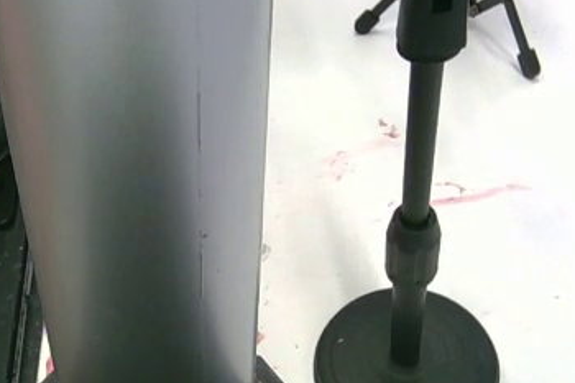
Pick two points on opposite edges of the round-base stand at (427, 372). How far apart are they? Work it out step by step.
Actual size: about 10.7 cm
Edges: (316, 372), (498, 372)
Apparent size = 498 - 316 = 182 px
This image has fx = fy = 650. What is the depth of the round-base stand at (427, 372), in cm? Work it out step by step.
Distance = focal length * actual size / apparent size = 650 * 10.7 / 182 = 38.2 cm
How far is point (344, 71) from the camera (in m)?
0.57
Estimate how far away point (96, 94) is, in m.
0.07
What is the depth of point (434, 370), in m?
0.39
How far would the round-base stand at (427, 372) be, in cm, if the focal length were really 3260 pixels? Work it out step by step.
Distance = focal length * actual size / apparent size = 3260 * 10.7 / 182 = 191.7 cm
